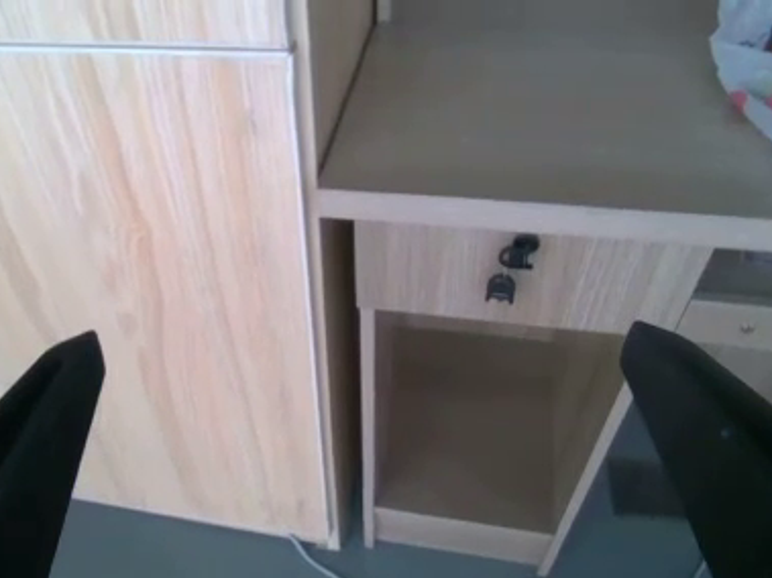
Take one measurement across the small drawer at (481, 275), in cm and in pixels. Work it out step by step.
Real size: about 27.6 cm
Edge pixels: (357, 266), (688, 292)
Size in pixels = sqrt((688 - 357)^2 + (292 - 266)^2) = 332 px
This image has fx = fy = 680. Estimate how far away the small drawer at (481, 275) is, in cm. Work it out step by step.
Depth = focal length * real size / size in pixels = 680 * 27.6 / 332 = 56.5 cm
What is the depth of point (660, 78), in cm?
61.7
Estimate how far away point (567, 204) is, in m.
0.52
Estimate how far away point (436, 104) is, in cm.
61.2
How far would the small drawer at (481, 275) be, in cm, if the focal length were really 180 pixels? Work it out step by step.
Depth = focal length * real size / size in pixels = 180 * 27.6 / 332 = 15.0 cm
